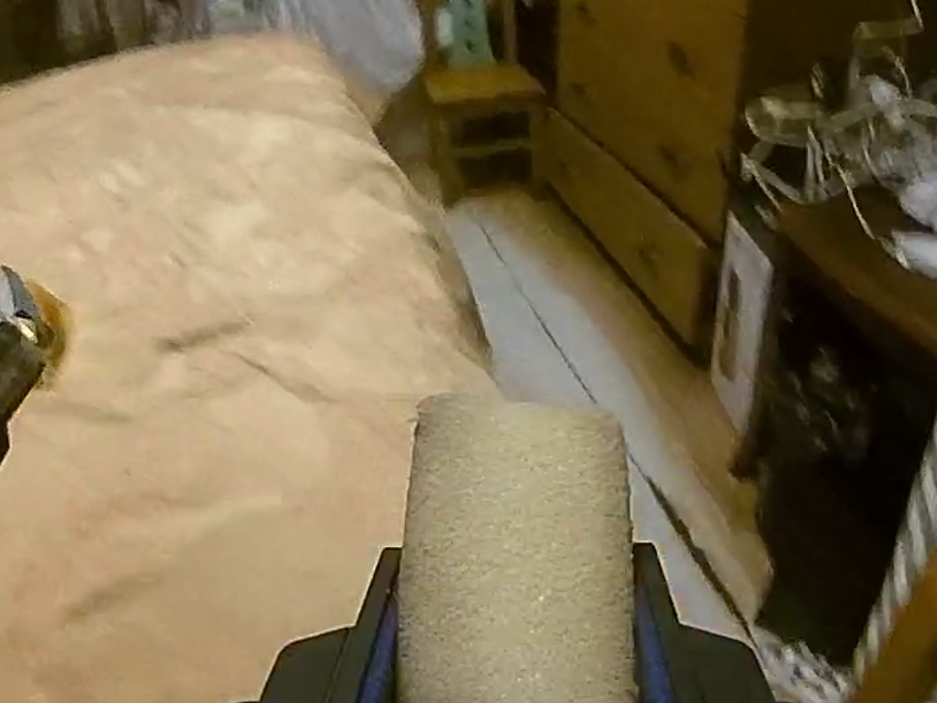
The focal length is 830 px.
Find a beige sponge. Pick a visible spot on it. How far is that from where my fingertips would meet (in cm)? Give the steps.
Where the fingertips would meet: pixel (526, 581), depth: about 12.9 cm
Beige sponge: pixel (520, 571), depth: about 10.0 cm
Ahead = object depth - fingertip depth = 10.0 - 12.9 = -2.9 cm
Right of the fingertips: about -0.1 cm
Down from the fingertips: about -1.0 cm
Distance = sqrt(ahead^2 + right^2 + down^2) = sqrt((-2.9)^2 + (-0.1)^2 + (-1.0)^2) = 3.1 cm
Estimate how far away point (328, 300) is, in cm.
55.7
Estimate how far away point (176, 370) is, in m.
0.494
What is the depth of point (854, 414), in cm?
82.8
